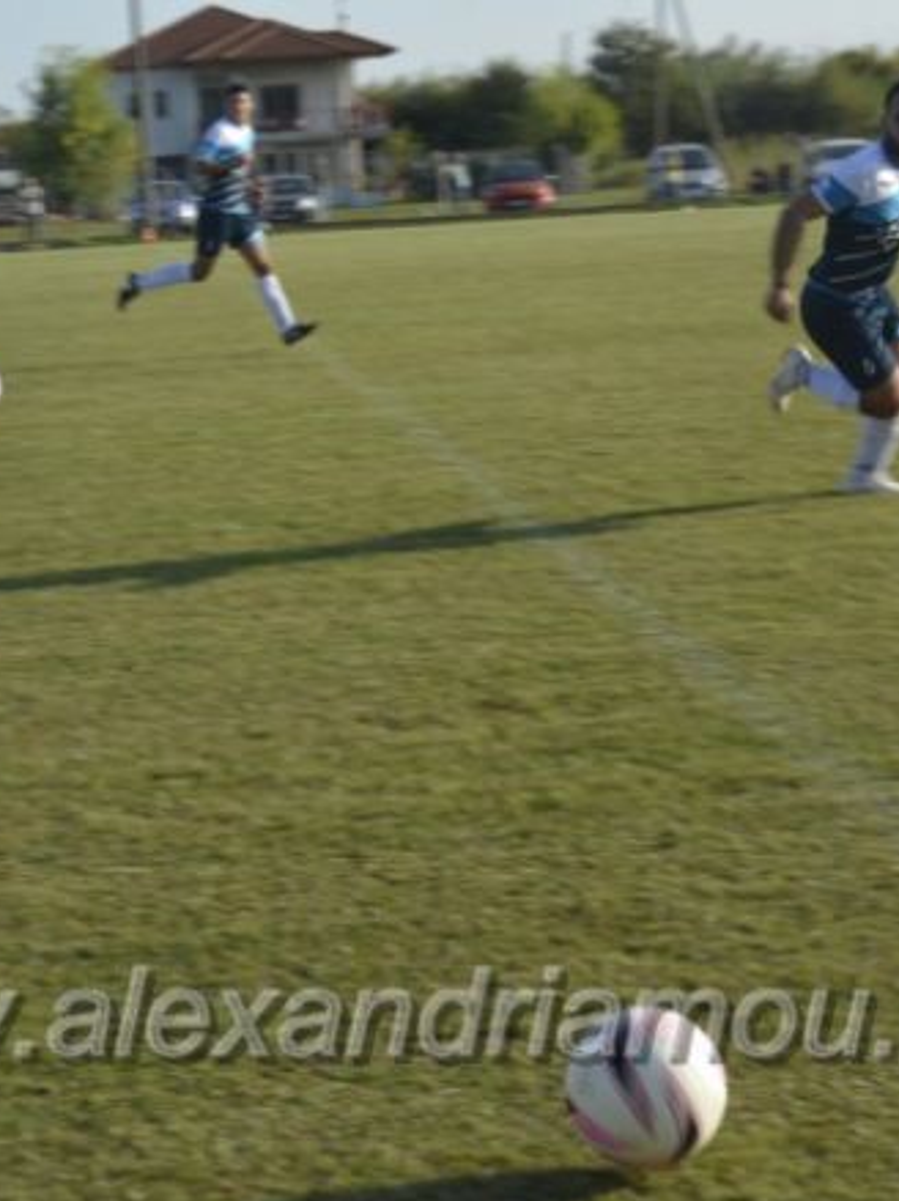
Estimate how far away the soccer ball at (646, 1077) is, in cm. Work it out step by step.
Edges: (646, 1004), (646, 1170)
Physical span ~ 25.5 cm
Span in pixels = 1170 - 1004 = 166 px
Focal length ~ 2280 px
Depth = focal length * physical span / span in pixels = 2280 * 25.5 / 166 = 350.2 cm
